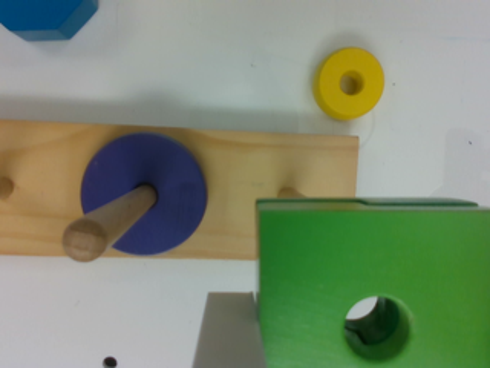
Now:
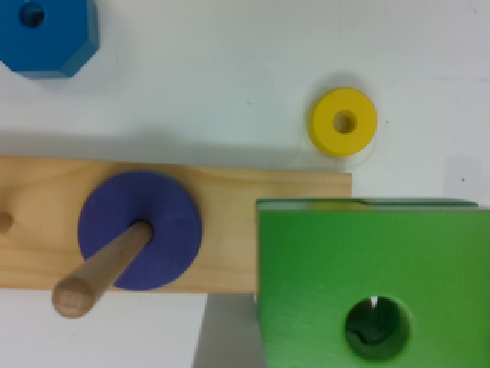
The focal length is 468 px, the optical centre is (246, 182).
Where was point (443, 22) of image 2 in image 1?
out of view
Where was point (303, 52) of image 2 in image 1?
[309, 12]
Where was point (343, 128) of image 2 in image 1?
[350, 89]
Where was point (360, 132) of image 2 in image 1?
[367, 93]
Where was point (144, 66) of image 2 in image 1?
[145, 27]
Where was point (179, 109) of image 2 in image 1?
[182, 72]
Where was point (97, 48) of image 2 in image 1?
[96, 9]
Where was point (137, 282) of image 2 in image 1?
[142, 247]
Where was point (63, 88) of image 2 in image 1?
[62, 50]
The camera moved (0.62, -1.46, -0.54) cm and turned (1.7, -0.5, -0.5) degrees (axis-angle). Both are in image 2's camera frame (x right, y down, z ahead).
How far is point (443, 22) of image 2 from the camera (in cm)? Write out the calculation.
In image 1: out of view, so can't triangulate
Depth ~ 34.0 cm
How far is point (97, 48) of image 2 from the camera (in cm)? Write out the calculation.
In image 1: (96, 9)
Lens distortion: small
Without the rotation = (96, 9) rotated by (-1.7, 0.5, 0.5) degrees = (103, 24)
Parallax in y = 24 - 48 = -24 px
Pixels from centre = 24 - 182 = -158 px
Depth = (focal length * move down - pixels from centre * move ahead) / parallax = (468 * (-1.46) - (-158) * (-0.54)) / (-24) = (-683.28 - 85.32) / (-24) = -768.6 / (-24) = 32.0 cm
